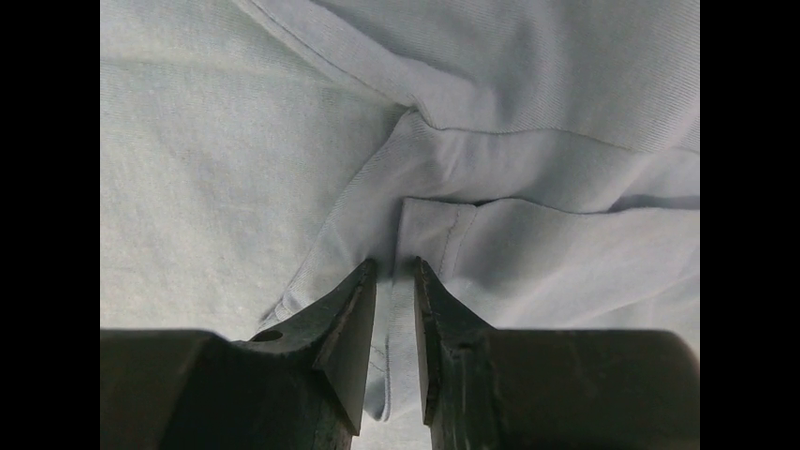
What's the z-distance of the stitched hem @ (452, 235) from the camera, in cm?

14

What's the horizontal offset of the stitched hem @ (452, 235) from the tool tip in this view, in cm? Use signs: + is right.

2

